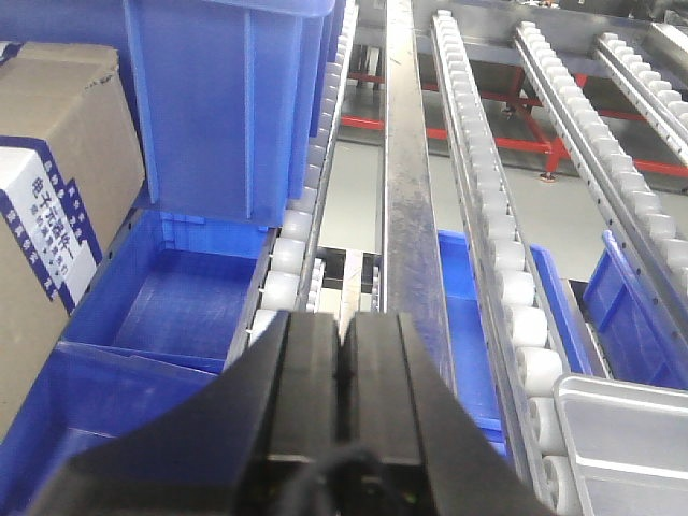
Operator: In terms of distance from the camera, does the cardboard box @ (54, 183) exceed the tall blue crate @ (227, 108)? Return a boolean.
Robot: false
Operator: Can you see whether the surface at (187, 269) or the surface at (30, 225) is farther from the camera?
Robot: surface at (187, 269)
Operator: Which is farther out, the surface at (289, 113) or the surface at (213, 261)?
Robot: surface at (213, 261)
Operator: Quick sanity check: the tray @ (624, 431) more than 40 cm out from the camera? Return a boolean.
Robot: false
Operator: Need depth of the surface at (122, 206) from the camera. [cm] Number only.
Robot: 34.0
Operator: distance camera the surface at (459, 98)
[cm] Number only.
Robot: 64.4
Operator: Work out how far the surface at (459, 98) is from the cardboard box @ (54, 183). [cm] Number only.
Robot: 49.8
